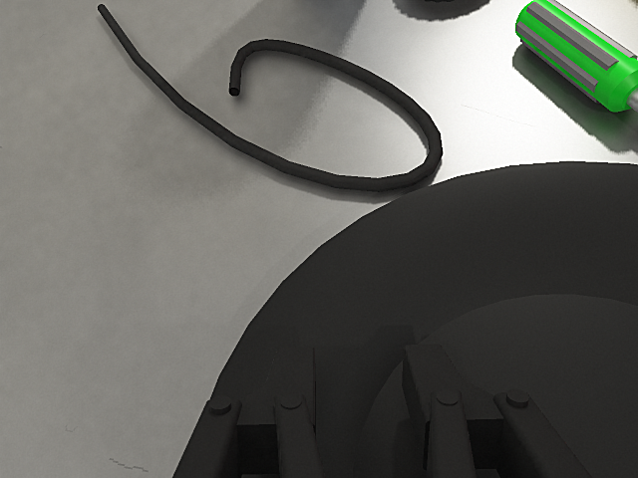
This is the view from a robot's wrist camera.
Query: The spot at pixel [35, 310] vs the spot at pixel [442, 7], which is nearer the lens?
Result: the spot at pixel [35, 310]
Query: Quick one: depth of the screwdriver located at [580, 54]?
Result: 7.4 inches
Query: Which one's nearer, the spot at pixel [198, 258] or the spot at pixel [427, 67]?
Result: the spot at pixel [198, 258]
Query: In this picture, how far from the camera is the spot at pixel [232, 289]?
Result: 7.3 inches
